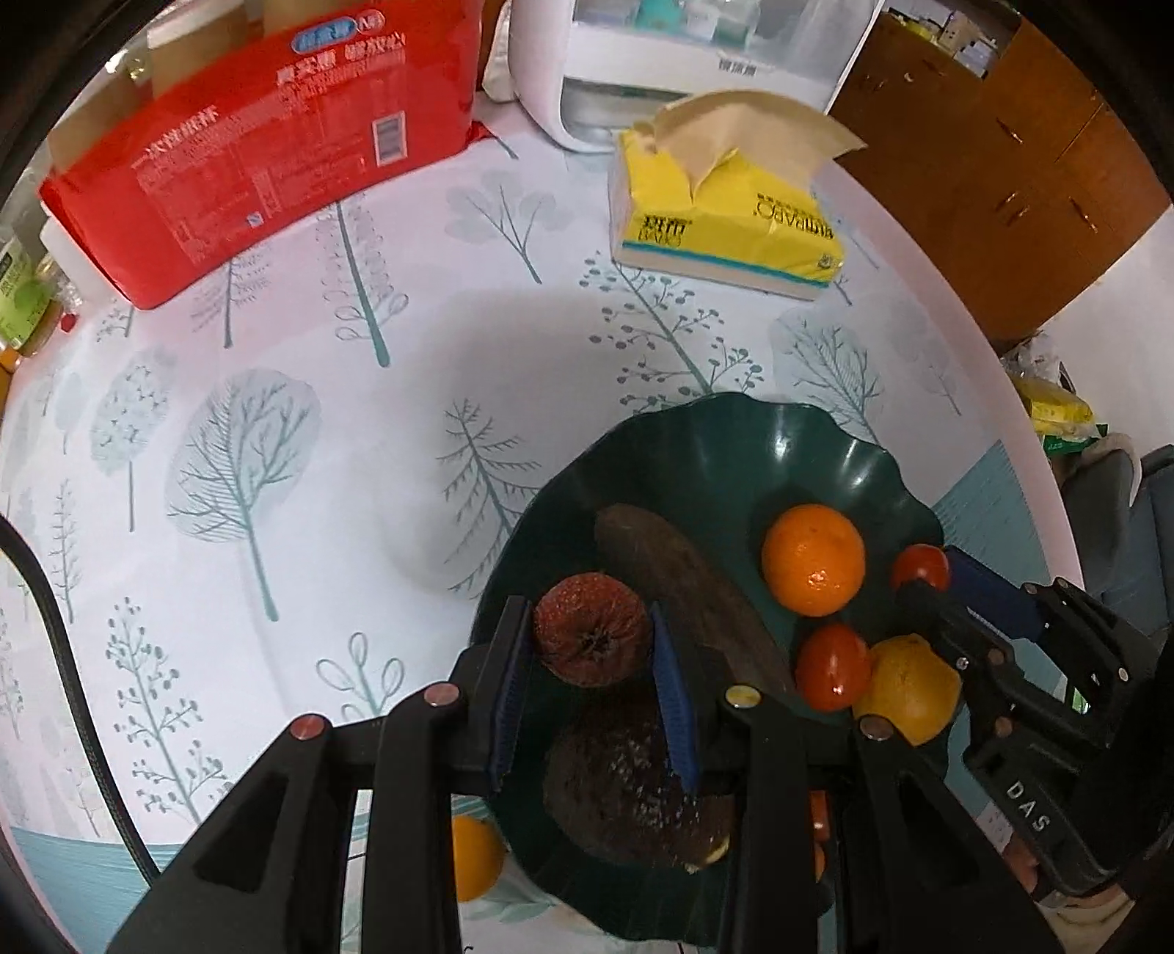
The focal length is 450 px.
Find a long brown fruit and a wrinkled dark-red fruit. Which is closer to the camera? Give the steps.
Long brown fruit: at (690, 595), depth ≈ 14.3 cm
Wrinkled dark-red fruit: at (591, 639), depth ≈ 10.7 cm
Comparison: 10.7 < 14.3
Closer to the camera: wrinkled dark-red fruit
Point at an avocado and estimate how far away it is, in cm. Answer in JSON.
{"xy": [632, 800], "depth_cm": 10.2}
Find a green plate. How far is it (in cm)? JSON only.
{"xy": [822, 448], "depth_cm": 18.8}
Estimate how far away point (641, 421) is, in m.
0.170
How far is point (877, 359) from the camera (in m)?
0.246
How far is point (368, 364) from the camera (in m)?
0.191
